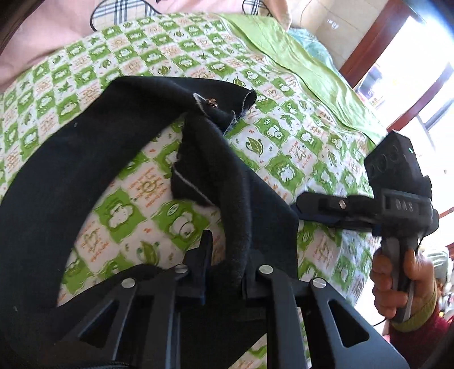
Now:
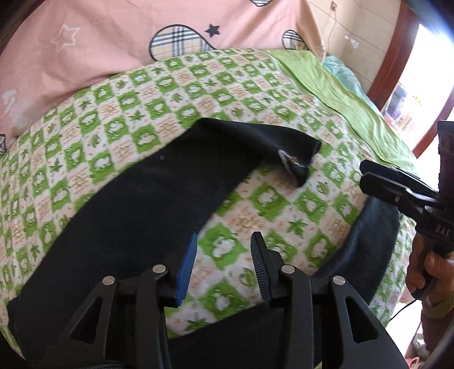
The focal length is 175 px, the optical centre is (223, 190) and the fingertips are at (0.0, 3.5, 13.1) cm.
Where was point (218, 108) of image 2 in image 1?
[144, 68]
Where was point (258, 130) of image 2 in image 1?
[172, 82]
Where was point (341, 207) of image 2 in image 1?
[279, 170]
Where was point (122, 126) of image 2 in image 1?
[50, 100]
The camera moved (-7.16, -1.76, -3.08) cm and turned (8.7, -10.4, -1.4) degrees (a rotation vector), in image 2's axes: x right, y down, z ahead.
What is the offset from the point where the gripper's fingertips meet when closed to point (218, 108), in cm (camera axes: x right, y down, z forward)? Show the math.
Match in image 1: (144, 68)
Lens distortion: too large to triangulate
Estimated depth ≈ 28.7 cm
Right of the camera ≈ -0.9 cm
Down from the camera ≈ -14.6 cm
Offset = (right, down, depth) - fingertips = (-0.9, -14.6, 28.7) - (0.0, 3.5, 13.1) = (-0.9, -18.1, 15.6) cm
Between the fingers? no
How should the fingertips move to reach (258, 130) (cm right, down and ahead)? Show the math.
Match in image 1: (172, 82)
Lens distortion: too large to triangulate
Estimated depth ≈ 23.1 cm
Right of the camera ≈ 4.8 cm
Down from the camera ≈ -8.4 cm
Offset = (right, down, depth) - fingertips = (4.8, -8.4, 23.1) - (0.0, 3.5, 13.1) = (4.8, -11.9, 10.0) cm
Between the fingers? no
